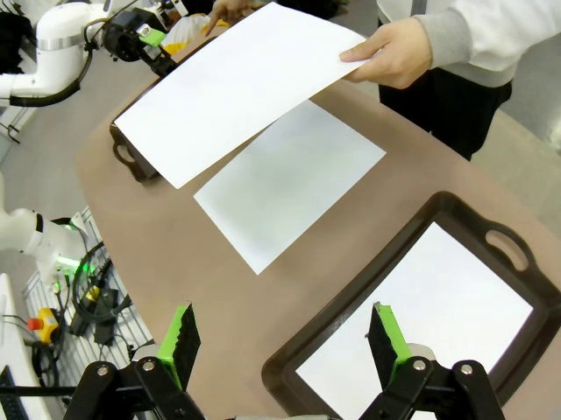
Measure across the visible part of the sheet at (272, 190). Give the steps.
Physical size ≈ 29.3 cm
Edges: (225, 235), (344, 124)
Size in the image = √((344 − 225)² + (235 − 124)²) = 163 px
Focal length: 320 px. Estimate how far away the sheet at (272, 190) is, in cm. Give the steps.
Depth = focal length × physical size / size in the image = 320 × 29.3 / 163 = 57.5 cm
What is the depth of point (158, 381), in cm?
8.3
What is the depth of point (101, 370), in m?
0.085
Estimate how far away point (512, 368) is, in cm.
32.4
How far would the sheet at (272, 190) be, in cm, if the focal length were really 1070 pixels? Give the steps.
Depth = focal length × physical size / size in the image = 1070 × 29.3 / 163 = 192.3 cm
